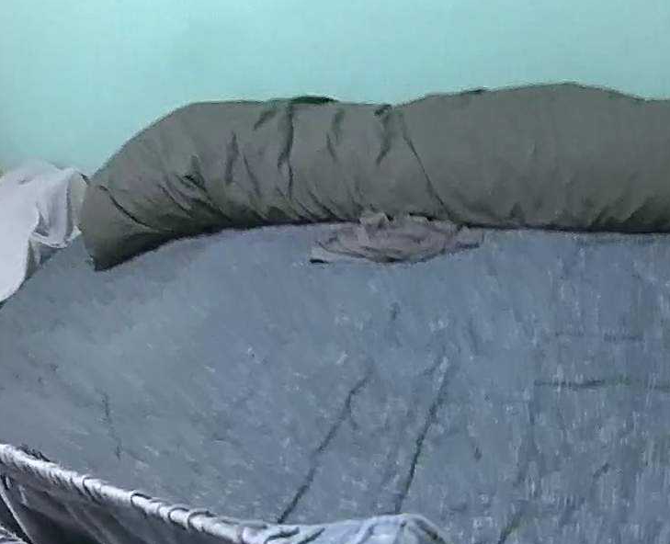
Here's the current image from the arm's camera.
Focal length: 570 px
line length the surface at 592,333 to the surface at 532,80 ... 65.3 cm
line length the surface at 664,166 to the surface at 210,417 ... 73.8 cm
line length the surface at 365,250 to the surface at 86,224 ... 59.8 cm
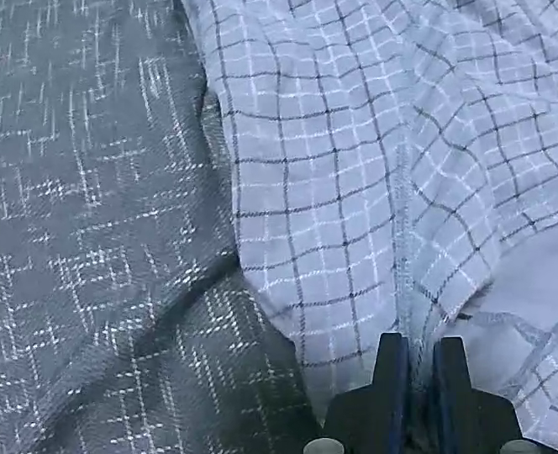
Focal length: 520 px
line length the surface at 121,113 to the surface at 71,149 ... 2.2 cm
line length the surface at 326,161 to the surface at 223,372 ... 7.0 cm
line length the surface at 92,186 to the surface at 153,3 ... 9.2 cm
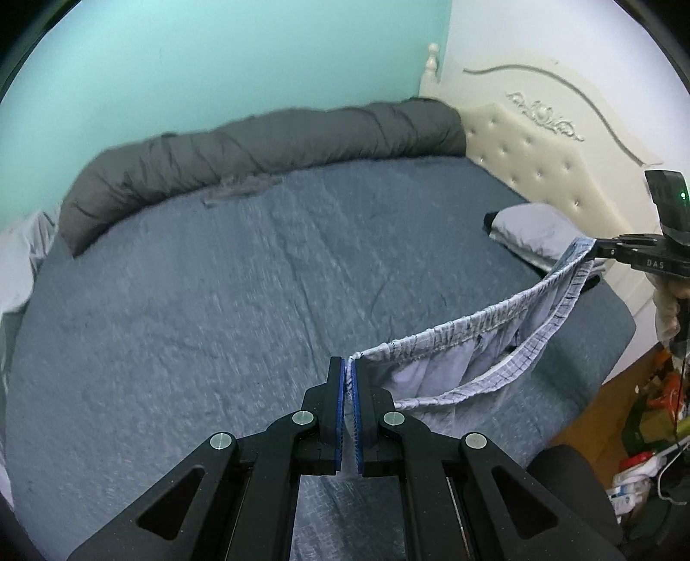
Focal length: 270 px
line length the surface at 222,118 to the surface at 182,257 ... 72.3 cm
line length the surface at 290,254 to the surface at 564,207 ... 97.3 cm
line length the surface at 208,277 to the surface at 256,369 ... 24.9 cm
